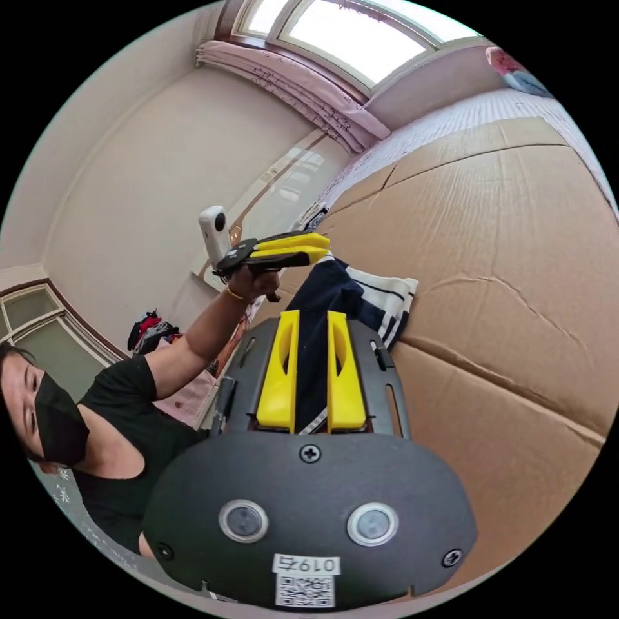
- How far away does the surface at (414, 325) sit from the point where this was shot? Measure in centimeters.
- The depth is 56.6 cm.
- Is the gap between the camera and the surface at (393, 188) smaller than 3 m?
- yes
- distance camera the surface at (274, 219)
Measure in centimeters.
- That's 444.2 cm.
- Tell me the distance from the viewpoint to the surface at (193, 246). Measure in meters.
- About 4.222 m from the camera.
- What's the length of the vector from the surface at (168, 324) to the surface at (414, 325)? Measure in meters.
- approx 5.991 m
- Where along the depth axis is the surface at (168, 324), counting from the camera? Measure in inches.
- About 173.9 in from the camera.
